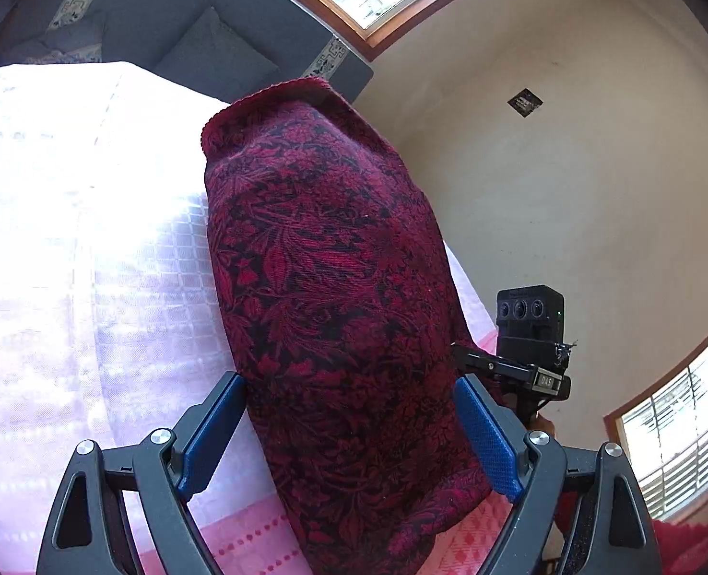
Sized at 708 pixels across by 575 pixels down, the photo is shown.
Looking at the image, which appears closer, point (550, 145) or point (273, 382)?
point (273, 382)

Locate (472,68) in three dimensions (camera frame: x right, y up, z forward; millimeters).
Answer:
(789, 1454, 1442)

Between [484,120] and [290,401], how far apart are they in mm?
2005

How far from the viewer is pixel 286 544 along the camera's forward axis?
10.0 centimetres

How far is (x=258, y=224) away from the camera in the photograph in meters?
0.129

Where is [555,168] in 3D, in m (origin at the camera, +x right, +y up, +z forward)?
(1.164, 0.693, 1.315)

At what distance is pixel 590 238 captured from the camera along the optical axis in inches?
47.90

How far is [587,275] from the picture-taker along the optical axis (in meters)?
1.232

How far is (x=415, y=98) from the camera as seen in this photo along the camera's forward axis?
1.568 m

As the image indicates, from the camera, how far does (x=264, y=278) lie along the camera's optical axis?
0.123m

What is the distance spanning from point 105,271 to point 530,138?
1.961 metres

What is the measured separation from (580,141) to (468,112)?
75.5 centimetres

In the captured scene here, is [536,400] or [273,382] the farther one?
[536,400]

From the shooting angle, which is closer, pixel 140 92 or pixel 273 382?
pixel 273 382

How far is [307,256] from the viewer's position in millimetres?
128

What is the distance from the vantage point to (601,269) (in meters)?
1.180

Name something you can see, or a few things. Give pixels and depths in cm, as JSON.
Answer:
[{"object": "cushion", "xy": [223, 55], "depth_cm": 64.9}]

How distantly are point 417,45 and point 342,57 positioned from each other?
0.584 meters
